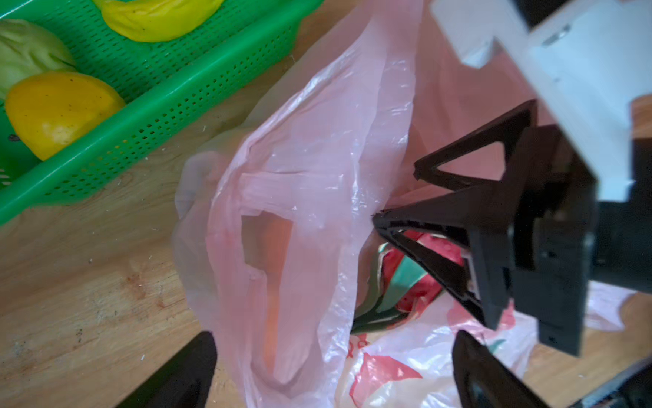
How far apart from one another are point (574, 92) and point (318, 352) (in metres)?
0.144

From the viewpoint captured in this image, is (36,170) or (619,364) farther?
(619,364)

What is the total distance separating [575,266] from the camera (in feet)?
0.251

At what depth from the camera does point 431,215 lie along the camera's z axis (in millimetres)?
113

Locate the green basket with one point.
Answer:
(164, 103)

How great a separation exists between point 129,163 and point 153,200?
0.038 m

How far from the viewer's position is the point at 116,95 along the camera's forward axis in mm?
217

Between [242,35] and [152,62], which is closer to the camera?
[242,35]

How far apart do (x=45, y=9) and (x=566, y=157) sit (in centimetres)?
46.1

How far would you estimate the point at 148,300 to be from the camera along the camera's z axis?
0.808 ft

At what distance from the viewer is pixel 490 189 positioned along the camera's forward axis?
9.9 cm

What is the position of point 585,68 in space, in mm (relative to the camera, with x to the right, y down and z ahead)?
(73, -36, 68)

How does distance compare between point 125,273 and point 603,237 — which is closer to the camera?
point 603,237

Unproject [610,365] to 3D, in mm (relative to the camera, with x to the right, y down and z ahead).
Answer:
(333, 177, 284)

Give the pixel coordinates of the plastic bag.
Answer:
[308, 149]

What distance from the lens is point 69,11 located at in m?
0.271

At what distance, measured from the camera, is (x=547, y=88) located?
0.237ft

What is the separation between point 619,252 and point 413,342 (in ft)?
0.407

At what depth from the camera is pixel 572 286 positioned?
0.267 ft
